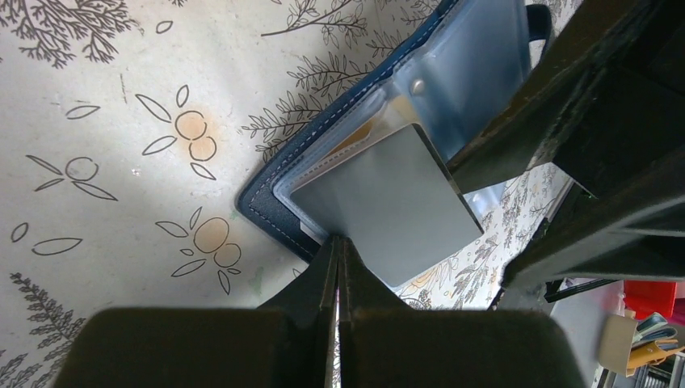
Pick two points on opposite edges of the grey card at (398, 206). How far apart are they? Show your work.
True size ≈ 4.6 cm
Endpoints: (349, 236), (450, 176)
Apparent size = √((450 − 349)² + (236 − 176)²) = 117 px
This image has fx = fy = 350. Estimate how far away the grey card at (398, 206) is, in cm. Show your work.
Distance from the camera = focal length × true size ÷ apparent size = 350 × 4.6 ÷ 117 = 13.8 cm
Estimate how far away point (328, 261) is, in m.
0.109
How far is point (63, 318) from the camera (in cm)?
9.3
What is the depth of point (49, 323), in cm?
9.2
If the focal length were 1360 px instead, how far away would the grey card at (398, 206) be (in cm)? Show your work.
Distance from the camera = focal length × true size ÷ apparent size = 1360 × 4.6 ÷ 117 = 53.5 cm
